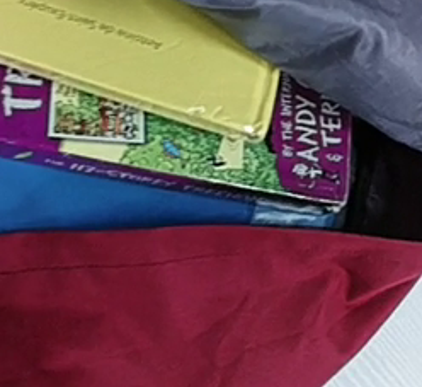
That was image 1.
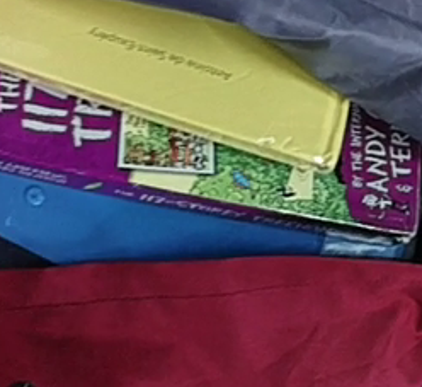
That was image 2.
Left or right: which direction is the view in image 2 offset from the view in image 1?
left
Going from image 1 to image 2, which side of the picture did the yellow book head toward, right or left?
right
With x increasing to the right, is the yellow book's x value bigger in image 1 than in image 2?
no
